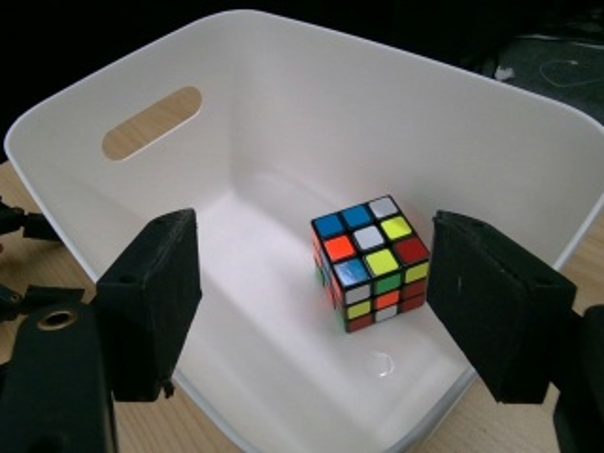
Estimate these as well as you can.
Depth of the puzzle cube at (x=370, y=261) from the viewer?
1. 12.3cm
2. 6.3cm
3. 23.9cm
3
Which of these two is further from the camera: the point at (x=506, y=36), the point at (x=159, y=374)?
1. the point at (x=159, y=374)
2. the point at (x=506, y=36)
2
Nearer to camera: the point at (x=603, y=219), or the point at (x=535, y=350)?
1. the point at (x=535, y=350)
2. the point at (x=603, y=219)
1
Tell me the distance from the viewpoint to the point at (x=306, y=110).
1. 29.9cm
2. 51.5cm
1
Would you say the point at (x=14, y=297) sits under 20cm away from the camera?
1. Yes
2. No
2
